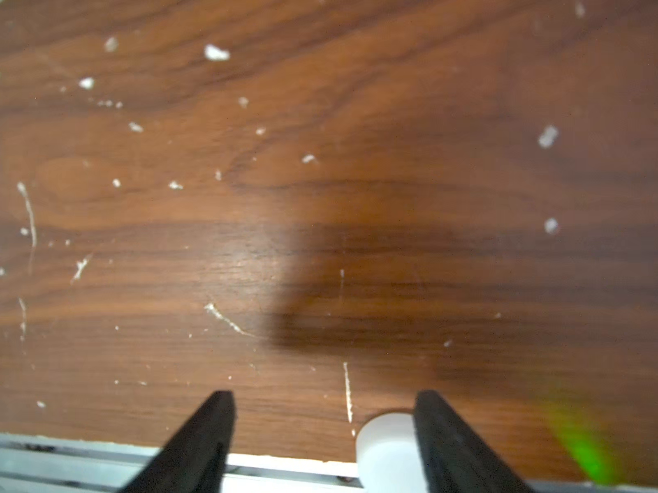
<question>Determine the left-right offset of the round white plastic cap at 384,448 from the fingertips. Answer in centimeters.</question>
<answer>right 2.9cm</answer>
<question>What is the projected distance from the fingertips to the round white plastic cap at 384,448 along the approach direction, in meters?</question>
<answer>0.006m</answer>
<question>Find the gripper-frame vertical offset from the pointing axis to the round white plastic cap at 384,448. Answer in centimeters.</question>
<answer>down 3.2cm</answer>
